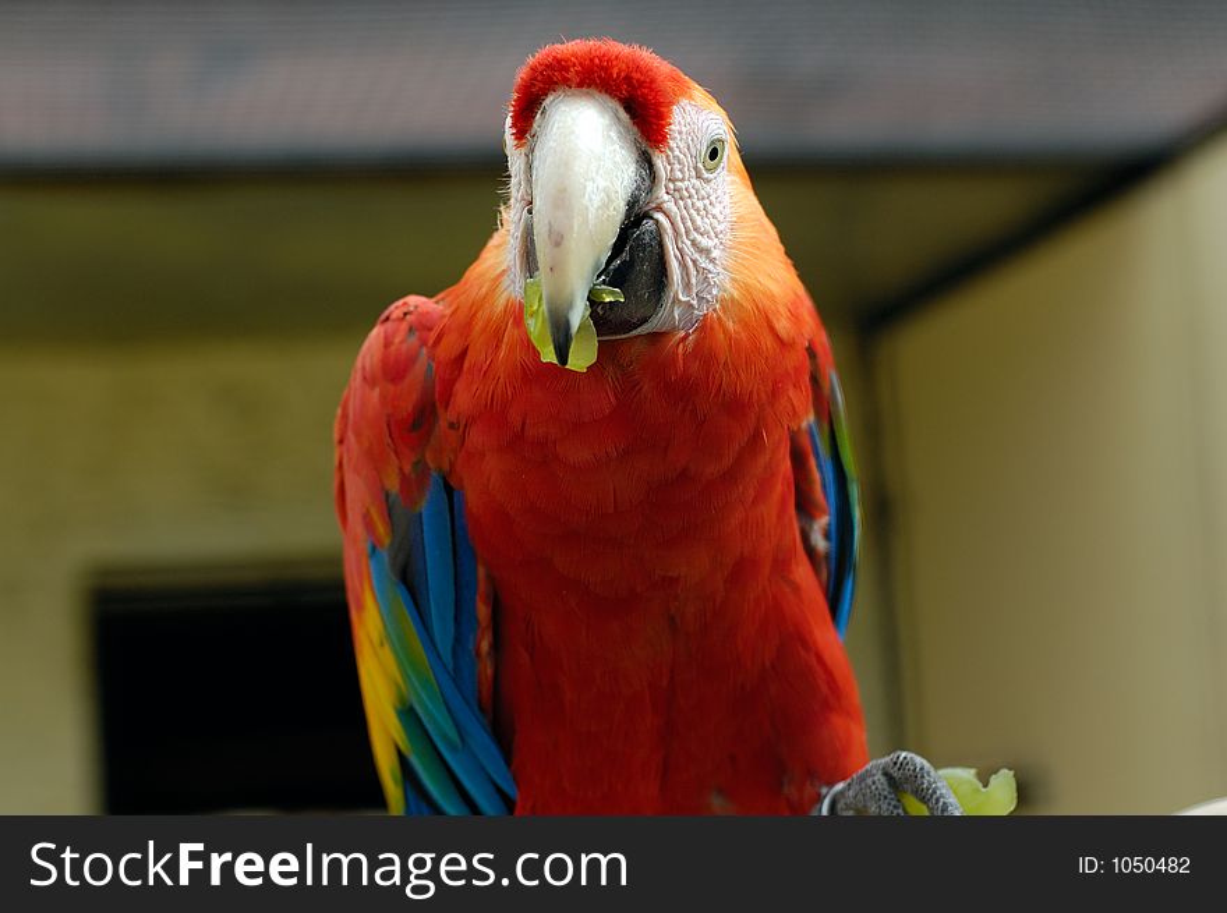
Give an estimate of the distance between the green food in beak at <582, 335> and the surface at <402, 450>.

14.9 centimetres

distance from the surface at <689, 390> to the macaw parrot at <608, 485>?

4.3 centimetres

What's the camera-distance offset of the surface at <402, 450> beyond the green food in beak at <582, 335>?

12.7 centimetres

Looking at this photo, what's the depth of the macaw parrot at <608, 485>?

58.7 centimetres

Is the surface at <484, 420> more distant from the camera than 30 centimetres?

yes

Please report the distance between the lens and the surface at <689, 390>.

57.3 centimetres

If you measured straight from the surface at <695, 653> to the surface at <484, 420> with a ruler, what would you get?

12.2 centimetres

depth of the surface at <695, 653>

65.1 centimetres

